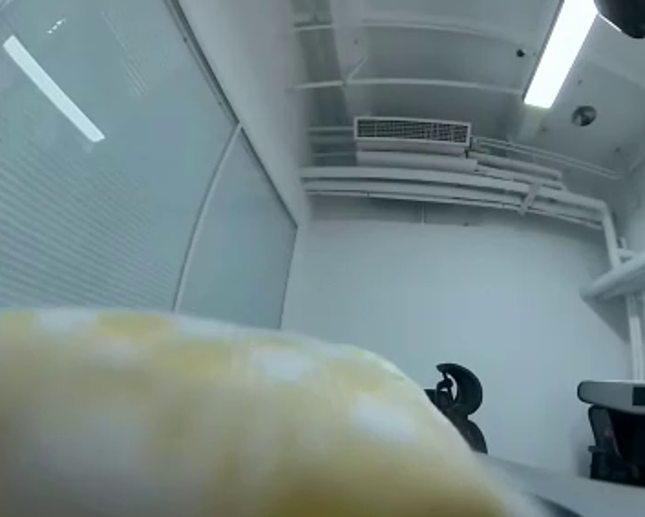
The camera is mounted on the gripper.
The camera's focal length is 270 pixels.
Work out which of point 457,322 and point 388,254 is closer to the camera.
Point 457,322.
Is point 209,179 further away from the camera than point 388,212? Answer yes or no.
No.
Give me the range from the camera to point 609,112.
Approx. 1.5 m.
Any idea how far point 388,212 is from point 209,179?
Approx. 1.8 m.
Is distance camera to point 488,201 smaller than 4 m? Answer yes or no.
Yes.
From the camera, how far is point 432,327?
Approx. 2.1 m.
